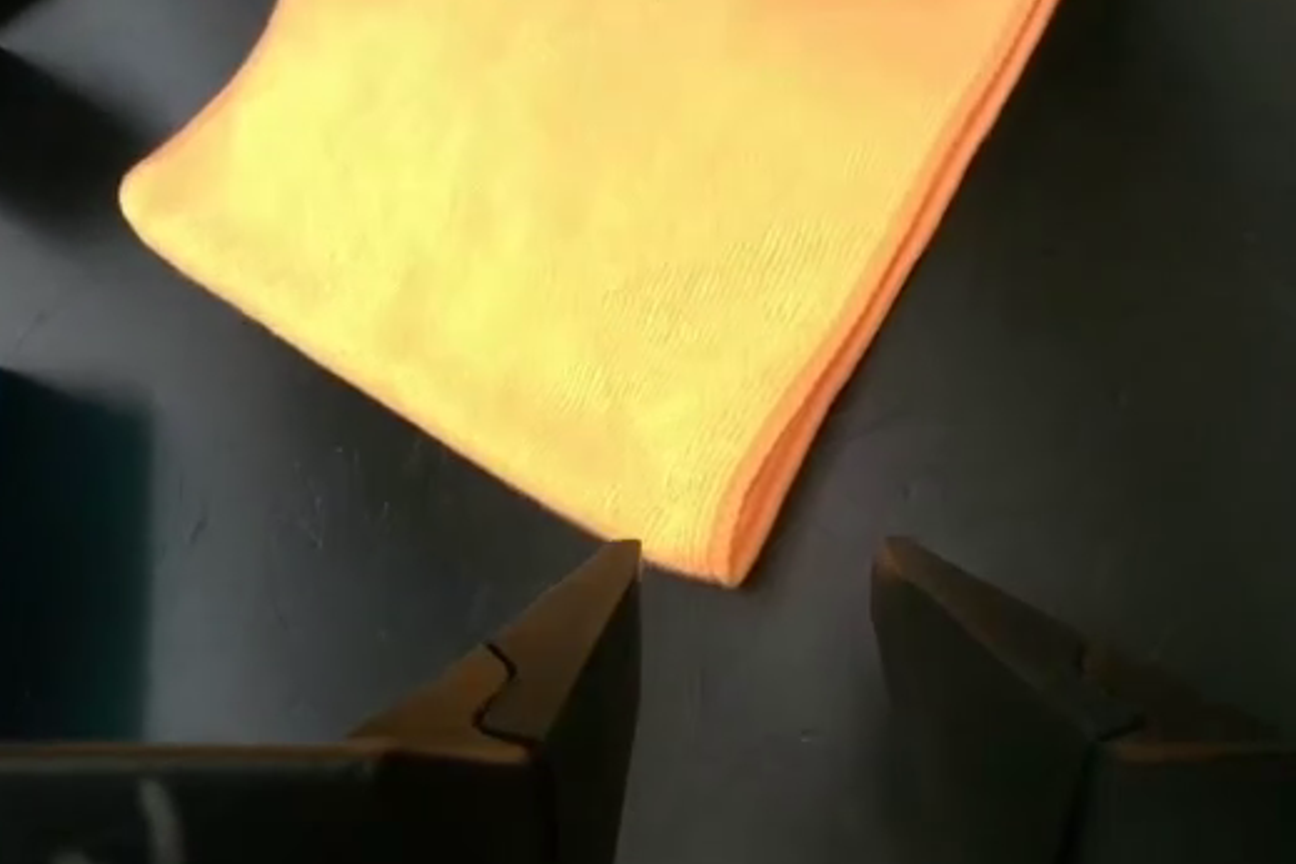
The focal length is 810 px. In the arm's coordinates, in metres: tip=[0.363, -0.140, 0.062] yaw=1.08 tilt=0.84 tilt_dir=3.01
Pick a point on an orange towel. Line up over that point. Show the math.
Orange towel: pixel (563, 196)
Going straight down, the gripper lands at: (852, 653)
Offset right in the picture: about -0.070 m
Offset up in the picture: about 0.131 m
Picture right, in the arm's axes = (cos(yaw), sin(yaw)) = (cos(1.08), sin(1.08)) = (0.471, 0.882)
Picture up, in the arm's axes = (-sin(yaw), cos(yaw)) = (-0.882, 0.471)
Move = offset right * picture right + offset up * picture up = -0.070 * (0.471, 0.882) + 0.131 * (-0.882, 0.471) = (-0.149, 0.000) m
Target = tip + move = (0.363, -0.140) + (-0.149, 0.000) = (0.214, -0.140) m
Distance to move = sqrt((-0.149)^2 + 0.000^2) = 0.149 m
Lined up before the move (within 0.02 m)? 0.149 >= 0.02, so no
